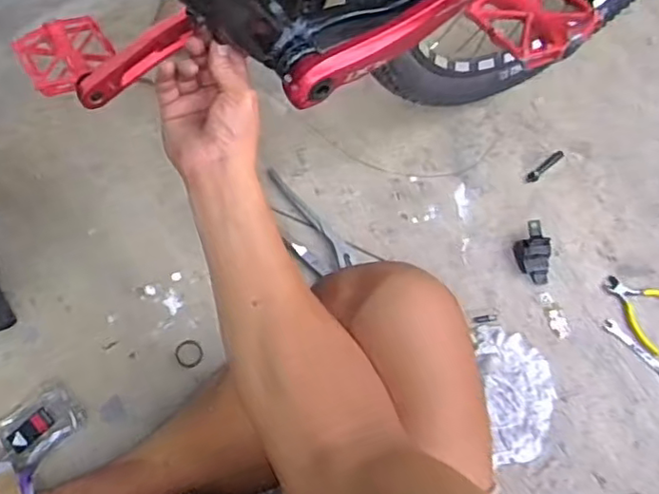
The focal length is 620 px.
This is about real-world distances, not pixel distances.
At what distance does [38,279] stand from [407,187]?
1.687 ft

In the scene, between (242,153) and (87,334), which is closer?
(242,153)

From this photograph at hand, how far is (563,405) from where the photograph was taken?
81.5 centimetres

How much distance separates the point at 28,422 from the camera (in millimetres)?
685

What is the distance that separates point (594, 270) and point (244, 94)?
594mm

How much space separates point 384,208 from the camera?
0.874 metres

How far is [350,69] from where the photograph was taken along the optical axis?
0.552 metres

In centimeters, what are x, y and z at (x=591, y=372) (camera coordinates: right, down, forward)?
(34.0, 16.4, 83.3)

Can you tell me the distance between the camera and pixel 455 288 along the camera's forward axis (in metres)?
0.867

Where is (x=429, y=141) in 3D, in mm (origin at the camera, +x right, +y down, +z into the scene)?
(147, -157, 930)

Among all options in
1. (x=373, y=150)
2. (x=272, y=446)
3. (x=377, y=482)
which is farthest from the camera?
(x=373, y=150)

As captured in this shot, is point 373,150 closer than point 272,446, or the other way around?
point 272,446

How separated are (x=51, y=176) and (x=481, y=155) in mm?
625

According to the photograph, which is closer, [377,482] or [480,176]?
[377,482]

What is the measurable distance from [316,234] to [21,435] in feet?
1.427

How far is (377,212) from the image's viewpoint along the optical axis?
2.858ft

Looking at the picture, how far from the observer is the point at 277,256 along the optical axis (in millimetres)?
516

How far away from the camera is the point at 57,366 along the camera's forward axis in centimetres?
74.2

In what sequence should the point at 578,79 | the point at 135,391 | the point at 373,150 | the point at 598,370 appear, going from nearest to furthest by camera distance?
the point at 135,391
the point at 598,370
the point at 373,150
the point at 578,79

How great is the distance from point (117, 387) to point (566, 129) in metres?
0.754

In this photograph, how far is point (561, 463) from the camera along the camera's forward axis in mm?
783

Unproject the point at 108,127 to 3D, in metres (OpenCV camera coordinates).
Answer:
(-0.313, -0.169, 0.858)

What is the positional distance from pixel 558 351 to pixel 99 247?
2.026 ft
